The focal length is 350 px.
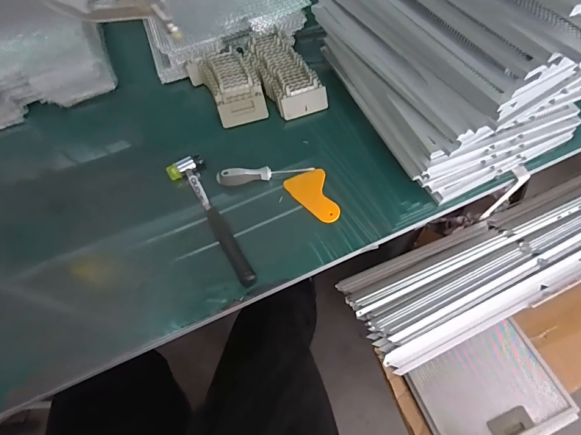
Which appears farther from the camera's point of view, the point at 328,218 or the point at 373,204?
the point at 373,204

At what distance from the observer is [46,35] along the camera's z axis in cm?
58.9

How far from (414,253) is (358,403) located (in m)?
0.651

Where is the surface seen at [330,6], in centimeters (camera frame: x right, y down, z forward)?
(6.4, -33.2, 55.4)

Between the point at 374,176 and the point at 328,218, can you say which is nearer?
the point at 328,218

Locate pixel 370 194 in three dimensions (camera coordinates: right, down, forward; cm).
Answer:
(16.4, -4.7, 71.6)

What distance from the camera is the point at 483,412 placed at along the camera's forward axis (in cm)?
70.5

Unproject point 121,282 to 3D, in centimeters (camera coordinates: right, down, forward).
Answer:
(-49.3, 19.2, 106.2)

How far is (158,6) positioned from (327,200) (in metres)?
0.367

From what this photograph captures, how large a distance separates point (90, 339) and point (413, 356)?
83.2cm

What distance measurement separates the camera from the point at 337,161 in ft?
2.560

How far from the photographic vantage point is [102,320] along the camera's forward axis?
0.995m

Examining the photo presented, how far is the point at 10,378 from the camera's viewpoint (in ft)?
2.714

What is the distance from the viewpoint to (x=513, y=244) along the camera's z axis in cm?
66.5

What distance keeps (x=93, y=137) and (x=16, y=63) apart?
207 mm

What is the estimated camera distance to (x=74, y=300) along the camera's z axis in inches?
38.13

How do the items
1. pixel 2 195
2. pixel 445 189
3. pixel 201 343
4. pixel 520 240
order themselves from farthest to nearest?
1. pixel 201 343
2. pixel 2 195
3. pixel 520 240
4. pixel 445 189

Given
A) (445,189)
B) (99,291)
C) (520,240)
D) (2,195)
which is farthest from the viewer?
(99,291)

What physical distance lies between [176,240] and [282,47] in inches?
27.16

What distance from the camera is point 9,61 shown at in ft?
2.049

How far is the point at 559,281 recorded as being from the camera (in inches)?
25.88

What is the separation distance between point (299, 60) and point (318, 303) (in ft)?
2.357

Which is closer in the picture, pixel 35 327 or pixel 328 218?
pixel 328 218
